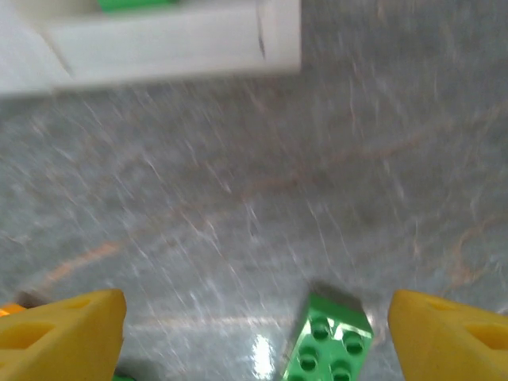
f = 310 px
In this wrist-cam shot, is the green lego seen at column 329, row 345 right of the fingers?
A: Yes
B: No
A
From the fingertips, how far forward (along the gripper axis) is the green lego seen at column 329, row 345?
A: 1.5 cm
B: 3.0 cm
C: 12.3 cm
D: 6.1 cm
B
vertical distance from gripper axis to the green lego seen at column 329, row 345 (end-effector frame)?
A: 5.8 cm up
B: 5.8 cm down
B
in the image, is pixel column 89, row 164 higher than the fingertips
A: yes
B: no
A
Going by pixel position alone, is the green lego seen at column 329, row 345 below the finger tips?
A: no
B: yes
B
